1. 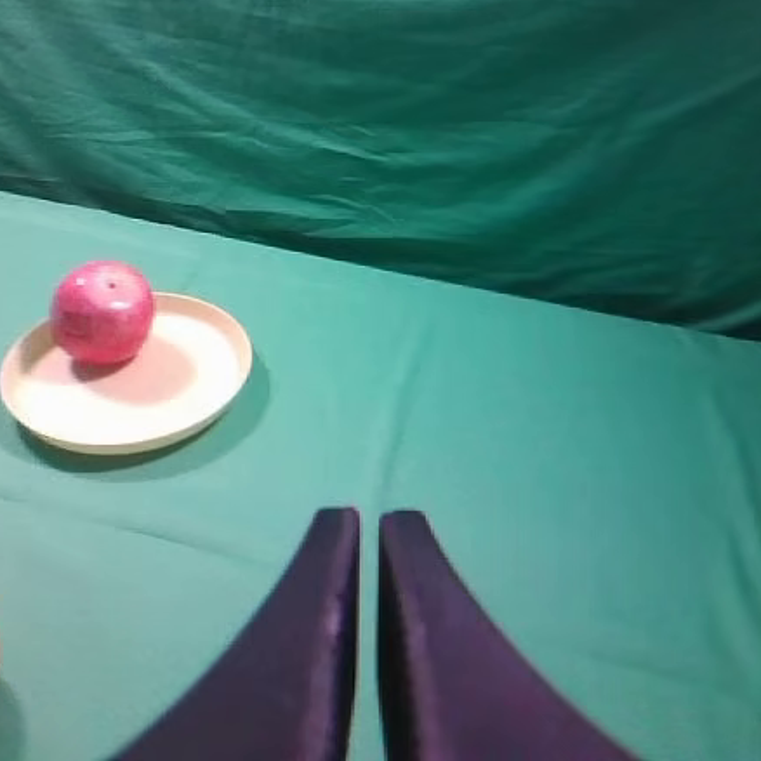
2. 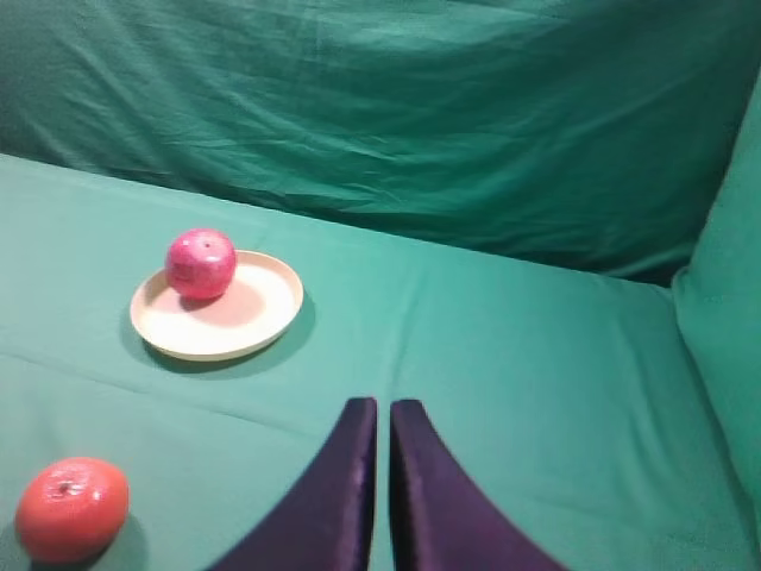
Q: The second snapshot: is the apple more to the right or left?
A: left
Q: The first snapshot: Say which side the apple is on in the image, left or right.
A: left
